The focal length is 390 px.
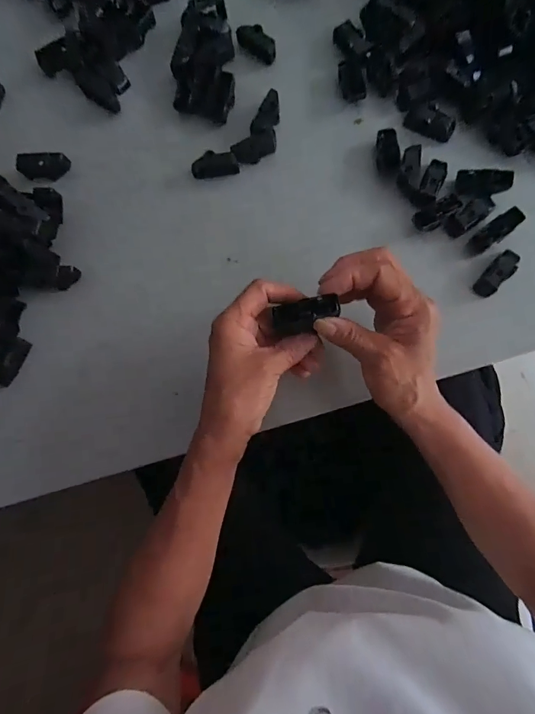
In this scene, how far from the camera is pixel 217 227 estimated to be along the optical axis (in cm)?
39.2

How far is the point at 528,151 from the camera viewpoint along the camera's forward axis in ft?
1.188

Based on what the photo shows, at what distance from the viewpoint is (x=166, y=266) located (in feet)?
1.273

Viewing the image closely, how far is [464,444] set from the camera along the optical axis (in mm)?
296

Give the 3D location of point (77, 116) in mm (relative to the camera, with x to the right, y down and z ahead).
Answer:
(-204, -259, 424)

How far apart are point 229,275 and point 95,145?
20.2 cm

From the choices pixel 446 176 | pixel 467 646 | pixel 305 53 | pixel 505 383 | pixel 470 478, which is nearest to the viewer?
pixel 467 646

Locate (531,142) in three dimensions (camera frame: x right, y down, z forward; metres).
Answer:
(0.240, -0.195, 0.359)

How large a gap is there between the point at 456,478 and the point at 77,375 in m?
0.354

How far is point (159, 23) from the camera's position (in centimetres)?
42.7

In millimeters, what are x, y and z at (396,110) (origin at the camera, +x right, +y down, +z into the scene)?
(124, -238, 381)

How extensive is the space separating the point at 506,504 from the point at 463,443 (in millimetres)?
57

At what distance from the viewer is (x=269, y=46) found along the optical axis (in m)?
0.400

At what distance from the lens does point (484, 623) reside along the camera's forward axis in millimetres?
238

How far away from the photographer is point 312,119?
0.395 metres

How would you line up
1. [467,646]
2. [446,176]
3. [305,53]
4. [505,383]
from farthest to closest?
[505,383] → [305,53] → [446,176] → [467,646]

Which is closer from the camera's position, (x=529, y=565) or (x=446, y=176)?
(x=529, y=565)

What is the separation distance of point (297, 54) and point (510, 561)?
509mm

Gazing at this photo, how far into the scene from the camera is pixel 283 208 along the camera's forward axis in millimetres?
387

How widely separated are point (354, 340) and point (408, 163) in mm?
200

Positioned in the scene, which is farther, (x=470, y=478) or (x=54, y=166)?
(x=54, y=166)

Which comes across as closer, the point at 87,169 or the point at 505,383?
the point at 87,169

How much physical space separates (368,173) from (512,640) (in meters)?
0.372
